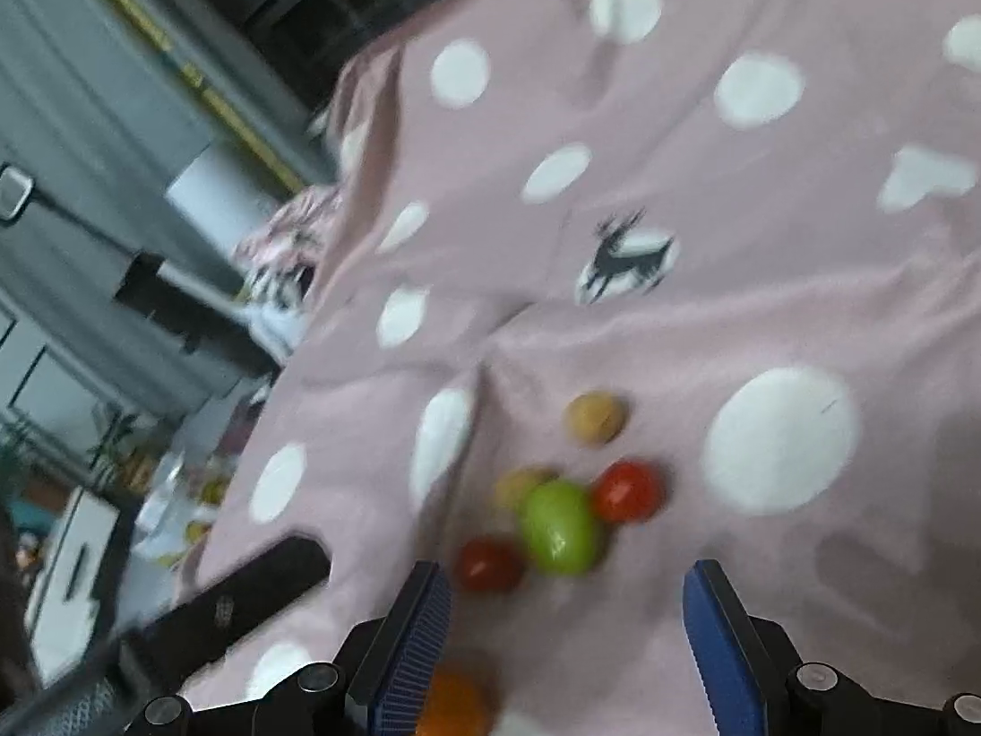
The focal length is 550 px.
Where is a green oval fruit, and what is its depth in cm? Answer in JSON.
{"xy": [561, 528], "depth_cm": 22.3}
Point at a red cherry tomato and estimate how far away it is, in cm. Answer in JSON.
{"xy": [630, 488], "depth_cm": 22.5}
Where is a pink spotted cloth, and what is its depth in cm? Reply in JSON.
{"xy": [770, 164], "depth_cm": 32.3}
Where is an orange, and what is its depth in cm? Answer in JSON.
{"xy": [456, 718], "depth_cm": 19.4}
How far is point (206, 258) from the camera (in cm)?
122.1
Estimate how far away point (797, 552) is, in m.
0.194
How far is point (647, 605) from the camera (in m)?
0.213
